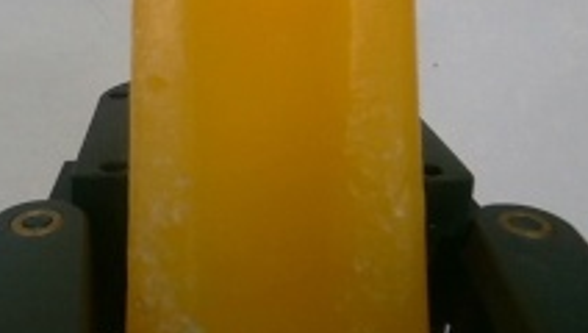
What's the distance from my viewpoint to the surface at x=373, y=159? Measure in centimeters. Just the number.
7.3
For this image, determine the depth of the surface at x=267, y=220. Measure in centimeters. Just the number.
7.0
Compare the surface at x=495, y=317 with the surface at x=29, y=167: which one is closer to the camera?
surface at x=495, y=317
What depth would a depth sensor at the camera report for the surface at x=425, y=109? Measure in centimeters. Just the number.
19.4
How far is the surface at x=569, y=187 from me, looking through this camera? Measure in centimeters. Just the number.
20.1
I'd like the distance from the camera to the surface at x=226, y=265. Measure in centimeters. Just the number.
7.0
